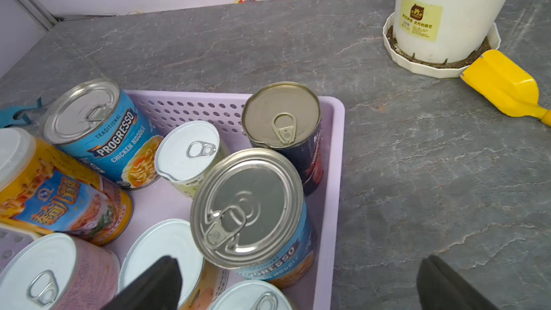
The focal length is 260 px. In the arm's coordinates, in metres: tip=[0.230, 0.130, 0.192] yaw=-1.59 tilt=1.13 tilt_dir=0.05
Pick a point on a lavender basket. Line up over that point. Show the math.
Lavender basket: pixel (332, 150)
Going straight down, the gripper lands at: (319, 304)
Error right in the image ≈ 0.018 m
Error up in the image ≈ 0.112 m
Image right, in the arm's axes = (cos(yaw), sin(yaw)) = (cos(-1.59), sin(-1.59)) = (-0.019, -1.000)
Image up, in the arm's axes = (-sin(yaw), cos(yaw)) = (1.000, -0.019)
Move = error right * image right + error up * image up = 0.018 * (-0.019, -1.000) + 0.112 * (1.000, -0.019) = (0.112, -0.020) m
Target = tip + move = (0.230, 0.130) + (0.112, -0.020) = (0.342, 0.110) m
Length of the move = sqrt(0.112^2 + (-0.020)^2) = 0.114 m
Already lined up (within 0.02 m)? 0.114 >= 0.02, so no
